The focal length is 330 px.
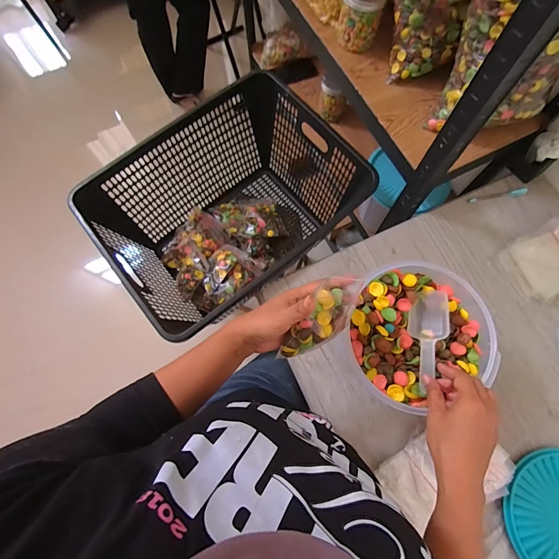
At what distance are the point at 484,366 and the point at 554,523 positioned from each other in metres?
0.327

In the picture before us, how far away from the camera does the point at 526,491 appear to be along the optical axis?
56.2 centimetres

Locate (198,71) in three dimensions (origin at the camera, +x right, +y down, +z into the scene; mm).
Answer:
(-391, -1008, 1584)

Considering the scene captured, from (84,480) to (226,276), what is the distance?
673mm

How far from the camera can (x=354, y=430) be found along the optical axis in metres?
0.611

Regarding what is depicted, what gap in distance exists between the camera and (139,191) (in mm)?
835

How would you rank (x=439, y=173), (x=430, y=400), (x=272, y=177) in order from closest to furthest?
(x=430, y=400) → (x=439, y=173) → (x=272, y=177)

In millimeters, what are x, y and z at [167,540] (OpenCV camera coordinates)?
(-60, 140, 182)

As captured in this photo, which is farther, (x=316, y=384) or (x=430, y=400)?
(x=316, y=384)

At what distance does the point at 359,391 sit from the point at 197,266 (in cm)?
48.6

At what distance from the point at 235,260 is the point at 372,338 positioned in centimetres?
48.0

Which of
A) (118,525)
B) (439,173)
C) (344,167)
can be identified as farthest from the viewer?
(344,167)

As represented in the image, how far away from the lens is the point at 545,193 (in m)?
0.718

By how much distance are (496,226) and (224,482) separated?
72.5 centimetres

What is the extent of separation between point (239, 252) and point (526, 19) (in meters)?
0.695

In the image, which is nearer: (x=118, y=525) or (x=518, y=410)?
(x=118, y=525)

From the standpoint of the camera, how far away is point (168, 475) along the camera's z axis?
21.1 centimetres

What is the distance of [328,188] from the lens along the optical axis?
87.7 cm

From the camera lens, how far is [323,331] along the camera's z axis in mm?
415

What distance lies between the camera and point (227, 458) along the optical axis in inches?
9.56

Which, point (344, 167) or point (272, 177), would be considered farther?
point (272, 177)

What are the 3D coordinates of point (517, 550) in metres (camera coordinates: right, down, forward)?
(0.380, 0.431, 0.540)

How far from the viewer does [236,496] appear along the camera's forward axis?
0.745ft
